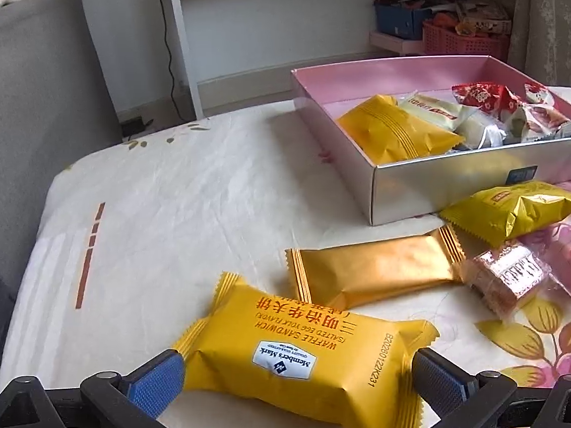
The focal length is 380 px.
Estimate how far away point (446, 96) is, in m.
0.371
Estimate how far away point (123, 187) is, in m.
0.293
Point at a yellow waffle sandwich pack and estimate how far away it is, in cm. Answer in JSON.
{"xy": [305, 361], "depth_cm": 13.8}
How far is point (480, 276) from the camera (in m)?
0.188
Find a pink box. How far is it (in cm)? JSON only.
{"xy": [476, 176], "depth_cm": 22.8}
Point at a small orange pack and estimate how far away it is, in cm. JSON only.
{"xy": [507, 281], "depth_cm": 17.7}
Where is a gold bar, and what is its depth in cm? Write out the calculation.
Position in the image: (376, 266)
Endpoints: (373, 241), (381, 300)
Size in the image = sqrt((381 - 373)^2 + (300 - 241)^2) = 60 px
Physical size: about 3.4 cm
Depth = focal length * physical size / size in the image = 380 * 3.4 / 60 = 21.5 cm
